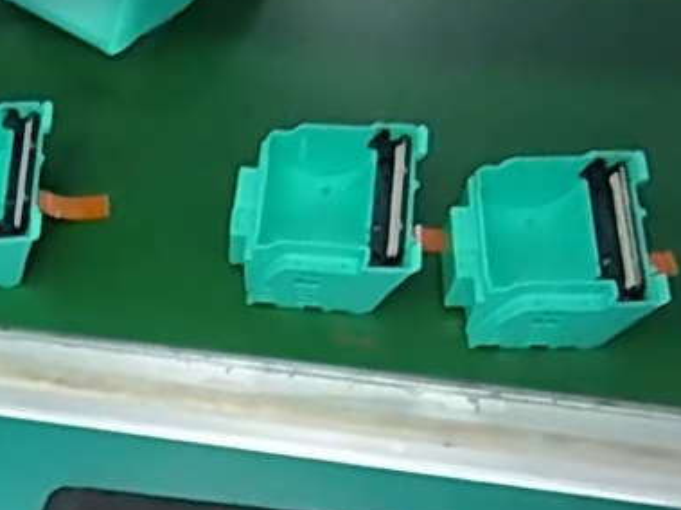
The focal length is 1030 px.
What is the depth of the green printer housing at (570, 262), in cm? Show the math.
Endpoints: (443, 283), (670, 285)
Physical size ≈ 9.5 cm
Size in pixels = sqrt((670 - 443)^2 + (285 - 283)^2) = 227 px
Distance = focal length * physical size / size in pixels = 1030 * 9.5 / 227 = 43.1 cm
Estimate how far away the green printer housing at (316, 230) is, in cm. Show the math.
Endpoints: (229, 220), (417, 220)
Physical size ≈ 8.2 cm
Size in pixels = 417 - 229 = 188 px
Distance = focal length * physical size / size in pixels = 1030 * 8.2 / 188 = 44.9 cm
